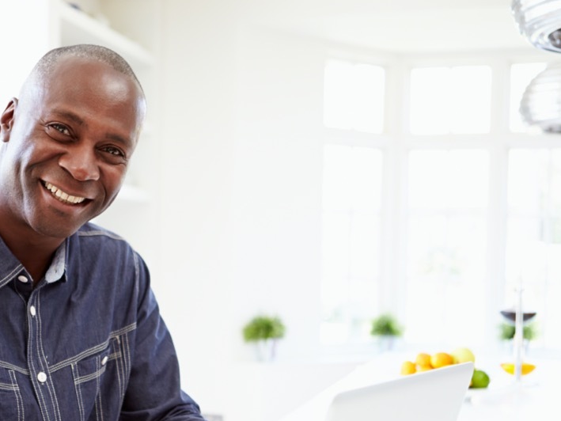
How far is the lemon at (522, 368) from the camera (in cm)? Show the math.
Edges: (501, 368), (535, 368)
Physical size ≈ 11.7 cm
Apparent size = 535 - 501 = 34 px
Focal length ≈ 890 px
Depth = focal length · physical size / apparent size = 890 · 11.7 / 34 = 306.3 cm
